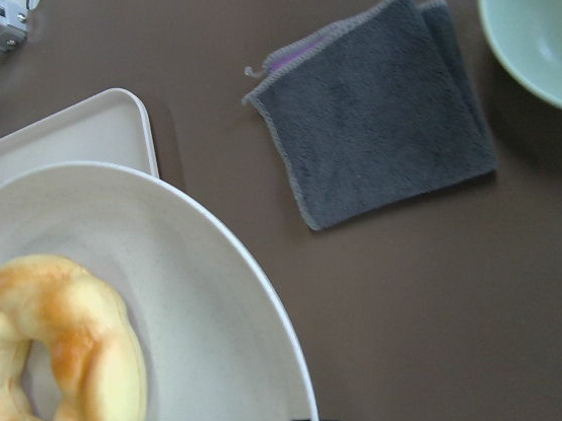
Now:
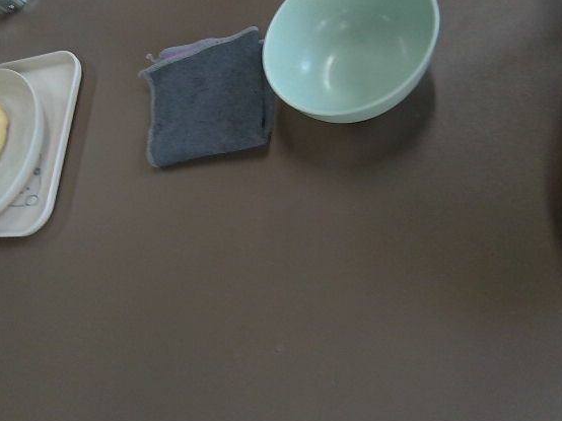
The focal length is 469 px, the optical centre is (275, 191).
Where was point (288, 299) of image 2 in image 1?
out of view
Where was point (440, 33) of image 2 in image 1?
out of view
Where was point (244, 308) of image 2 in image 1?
out of view
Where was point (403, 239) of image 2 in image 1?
out of view
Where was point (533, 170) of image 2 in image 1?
out of view
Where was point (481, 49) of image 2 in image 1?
out of view
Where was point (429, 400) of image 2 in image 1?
out of view
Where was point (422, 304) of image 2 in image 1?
out of view
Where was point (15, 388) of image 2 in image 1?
out of view
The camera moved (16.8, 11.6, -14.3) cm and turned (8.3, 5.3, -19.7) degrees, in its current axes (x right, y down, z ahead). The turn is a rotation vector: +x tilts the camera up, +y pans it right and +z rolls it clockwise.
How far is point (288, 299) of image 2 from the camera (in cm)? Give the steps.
Match in image 1: out of view, so can't triangulate
Depth ≈ 33.5 cm
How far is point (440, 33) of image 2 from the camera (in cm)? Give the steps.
Match in image 1: out of view, so can't triangulate
Depth ≈ 36.6 cm
